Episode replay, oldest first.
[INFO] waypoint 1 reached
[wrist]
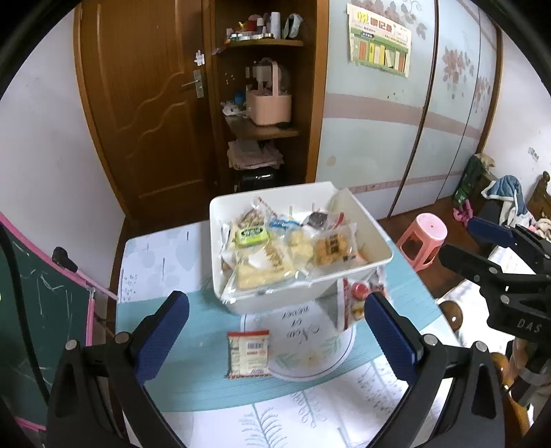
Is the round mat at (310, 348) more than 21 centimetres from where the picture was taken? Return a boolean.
true

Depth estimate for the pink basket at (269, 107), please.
83.6 centimetres

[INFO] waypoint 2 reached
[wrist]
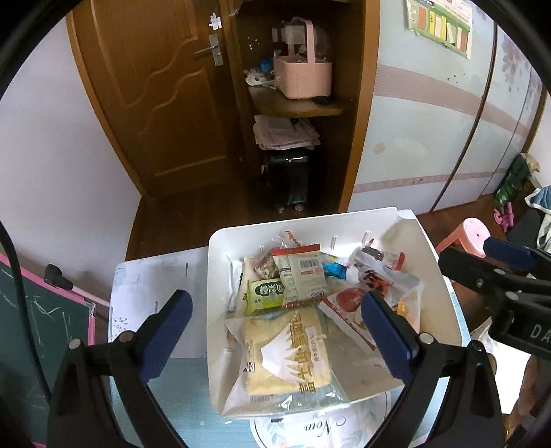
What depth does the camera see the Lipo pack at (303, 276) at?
27.0 centimetres

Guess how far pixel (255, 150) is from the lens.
128.6 centimetres

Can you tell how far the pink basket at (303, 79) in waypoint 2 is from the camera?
59.1 centimetres

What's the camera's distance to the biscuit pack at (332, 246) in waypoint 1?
39.7 centimetres

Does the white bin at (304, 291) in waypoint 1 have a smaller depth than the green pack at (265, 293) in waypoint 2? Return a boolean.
false

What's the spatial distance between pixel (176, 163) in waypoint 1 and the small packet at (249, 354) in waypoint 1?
140.7 centimetres

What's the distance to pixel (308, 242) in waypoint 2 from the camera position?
33.4 centimetres

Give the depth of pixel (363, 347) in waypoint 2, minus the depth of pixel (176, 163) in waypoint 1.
-111.4 centimetres

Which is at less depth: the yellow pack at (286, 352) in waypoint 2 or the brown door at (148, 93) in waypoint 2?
the yellow pack

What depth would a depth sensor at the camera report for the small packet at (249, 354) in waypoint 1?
29.5 centimetres

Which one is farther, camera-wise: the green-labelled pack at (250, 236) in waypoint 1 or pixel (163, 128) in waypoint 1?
pixel (163, 128) in waypoint 1

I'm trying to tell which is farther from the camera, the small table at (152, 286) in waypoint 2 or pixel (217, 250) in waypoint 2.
the small table at (152, 286) in waypoint 2

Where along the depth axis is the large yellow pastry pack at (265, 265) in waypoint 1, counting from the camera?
33.7 centimetres

